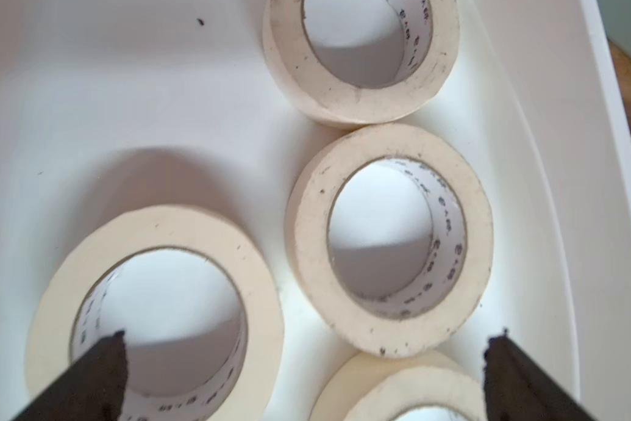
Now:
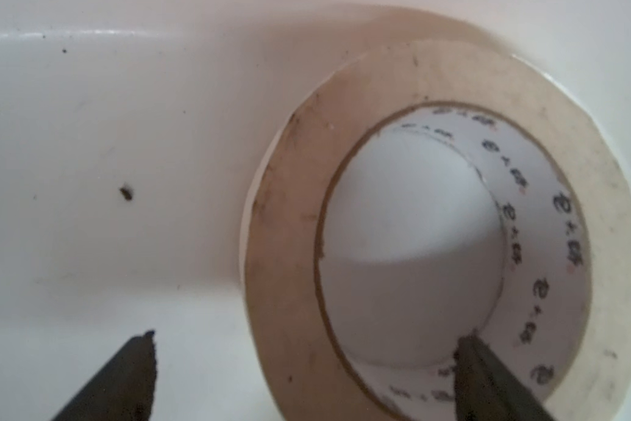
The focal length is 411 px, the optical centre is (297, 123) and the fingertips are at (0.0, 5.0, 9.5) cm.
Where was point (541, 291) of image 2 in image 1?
[416, 42]
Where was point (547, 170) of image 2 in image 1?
out of view
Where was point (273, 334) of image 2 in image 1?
[286, 49]
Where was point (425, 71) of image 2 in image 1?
out of view
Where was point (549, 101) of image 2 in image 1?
out of view
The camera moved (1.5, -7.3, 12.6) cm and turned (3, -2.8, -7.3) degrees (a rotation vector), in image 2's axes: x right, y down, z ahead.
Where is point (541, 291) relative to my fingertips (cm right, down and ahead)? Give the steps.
Match in image 1: (416, 42)
Lens distortion: small, but non-square pixels can throw off triangulation
Depth by eye ≈ 13.0 cm
Right of the camera ≈ 7.7 cm
Down from the camera ≈ 5.0 cm
From the fingertips = (right, down, depth) - fingertips = (7.7, 5.0, 13.0) - (0.0, 5.0, 9.5) = (7.7, 0.0, 3.5) cm
Would closing now pinch that exact spot? no
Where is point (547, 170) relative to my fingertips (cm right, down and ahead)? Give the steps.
Match in image 1: out of view, so can't triangulate
Depth by eye ≈ 12.2 cm
Right of the camera = (x - centre x) × depth / focal length = (547 - 297) × 12.2 / 411 = 7.4 cm
Down from the camera = (y - centre y) × depth / focal length = (170 - 123) × 12.2 / 411 = 1.4 cm
From the fingertips = (right, down, depth) - fingertips = (7.4, 1.4, 12.2) - (0.0, 5.0, 9.5) = (7.4, -3.6, 2.7) cm
Would closing now pinch that exact spot? no
